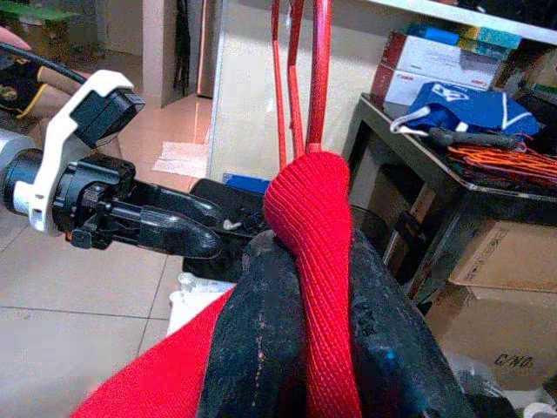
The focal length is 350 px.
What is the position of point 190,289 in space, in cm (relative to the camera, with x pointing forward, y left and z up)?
(114.6, 28.9, -27.7)

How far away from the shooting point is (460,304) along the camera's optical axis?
2.864 feet

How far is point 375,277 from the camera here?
66 mm

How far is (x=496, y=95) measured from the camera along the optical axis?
3.190 ft

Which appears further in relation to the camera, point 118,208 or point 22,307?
point 22,307

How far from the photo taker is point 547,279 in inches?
35.02

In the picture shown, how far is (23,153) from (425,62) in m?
1.19

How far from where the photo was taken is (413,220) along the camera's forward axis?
3.358ft

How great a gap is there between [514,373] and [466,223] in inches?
21.90

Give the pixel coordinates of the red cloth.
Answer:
[318,262]

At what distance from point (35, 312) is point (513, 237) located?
132.2 cm

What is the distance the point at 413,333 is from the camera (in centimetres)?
5.8

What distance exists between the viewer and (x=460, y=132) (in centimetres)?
84.9

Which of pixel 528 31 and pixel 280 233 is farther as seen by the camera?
pixel 528 31

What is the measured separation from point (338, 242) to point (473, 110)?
1.04 m

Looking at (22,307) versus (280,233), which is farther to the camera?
(22,307)

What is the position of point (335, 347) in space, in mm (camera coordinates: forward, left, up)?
(58, -10, -24)

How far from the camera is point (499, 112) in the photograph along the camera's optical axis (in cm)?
93.1
